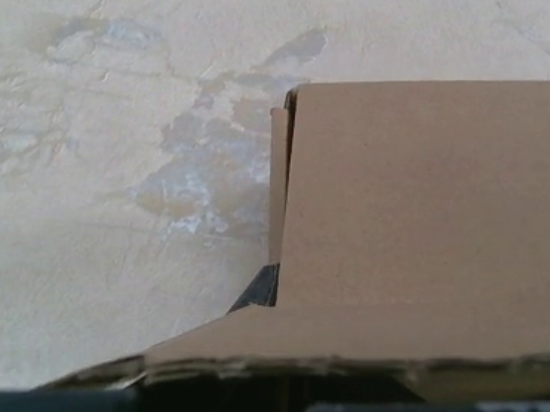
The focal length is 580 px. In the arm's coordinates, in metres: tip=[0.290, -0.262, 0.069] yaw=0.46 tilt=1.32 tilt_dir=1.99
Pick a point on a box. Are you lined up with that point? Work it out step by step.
Box: pixel (482, 239)
Going straight down, the gripper lands at: (290, 286)
Gap right in the picture ~ 0.035 m
Gap up in the picture ~ -0.001 m
Picture right, in the arm's axes = (cos(yaw), sin(yaw)) = (cos(0.46), sin(0.46)) = (0.896, 0.444)
Picture up, in the arm's axes = (-sin(yaw), cos(yaw)) = (-0.444, 0.896)
Move = gap right * picture right + gap up * picture up = 0.035 * (0.896, 0.444) + (-0.001) * (-0.444, 0.896) = (0.032, 0.015) m
Target = tip + move = (0.290, -0.262) + (0.032, 0.015) = (0.322, -0.247) m
Distance to move = sqrt(0.032**2 + 0.015**2) = 0.035 m
Lined up (within 0.02 m)? 0.035 >= 0.02, so no
